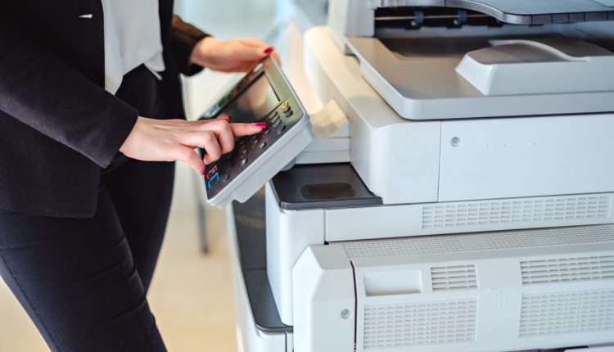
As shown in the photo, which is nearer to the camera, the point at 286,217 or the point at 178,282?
the point at 286,217

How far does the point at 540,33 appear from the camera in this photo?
3.75 feet

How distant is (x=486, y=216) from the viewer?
2.90ft

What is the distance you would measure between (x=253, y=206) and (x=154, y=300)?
0.85 metres

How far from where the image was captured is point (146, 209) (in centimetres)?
112

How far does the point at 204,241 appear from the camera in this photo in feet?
7.47

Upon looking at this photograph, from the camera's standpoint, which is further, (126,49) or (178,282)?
(178,282)

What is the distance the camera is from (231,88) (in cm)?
116

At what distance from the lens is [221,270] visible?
2.17 metres

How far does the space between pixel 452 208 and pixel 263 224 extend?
440 millimetres

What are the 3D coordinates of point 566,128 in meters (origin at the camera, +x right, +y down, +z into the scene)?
(0.32, -0.06, 0.86)

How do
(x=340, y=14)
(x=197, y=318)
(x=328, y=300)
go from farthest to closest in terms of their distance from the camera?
(x=197, y=318) > (x=340, y=14) > (x=328, y=300)

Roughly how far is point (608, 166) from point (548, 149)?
9 centimetres

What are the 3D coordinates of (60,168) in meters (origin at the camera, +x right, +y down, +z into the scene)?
(-0.31, -0.01, 0.88)

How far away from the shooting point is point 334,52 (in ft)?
3.90

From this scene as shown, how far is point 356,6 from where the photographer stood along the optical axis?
3.68 ft

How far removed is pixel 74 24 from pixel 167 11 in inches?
10.1

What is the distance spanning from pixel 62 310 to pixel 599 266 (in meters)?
0.67

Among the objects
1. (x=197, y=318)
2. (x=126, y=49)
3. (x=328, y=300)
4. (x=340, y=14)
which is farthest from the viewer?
(x=197, y=318)

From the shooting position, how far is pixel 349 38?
112 centimetres

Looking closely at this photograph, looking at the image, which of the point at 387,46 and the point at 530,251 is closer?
the point at 530,251

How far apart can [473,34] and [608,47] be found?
0.79ft

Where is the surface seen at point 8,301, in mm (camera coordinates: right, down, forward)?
(-882, 371, 2072)
